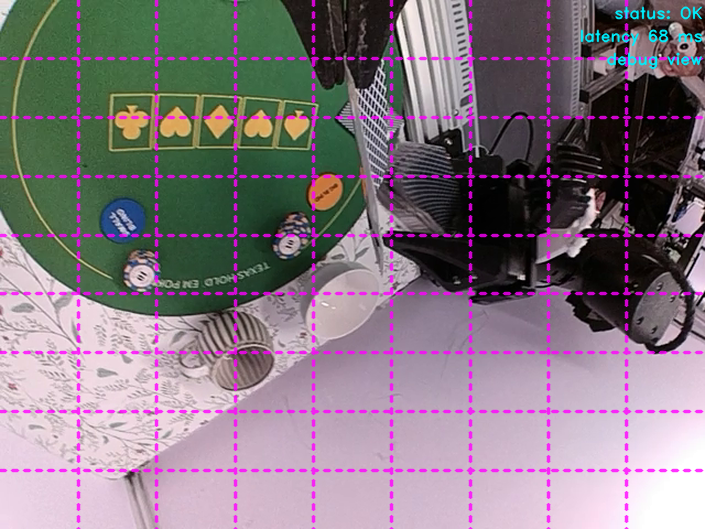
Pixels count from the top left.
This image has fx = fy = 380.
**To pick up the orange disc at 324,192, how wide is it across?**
The orange disc at 324,192: about 50 millimeters.

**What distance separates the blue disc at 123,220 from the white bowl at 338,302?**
Around 317 millimeters.

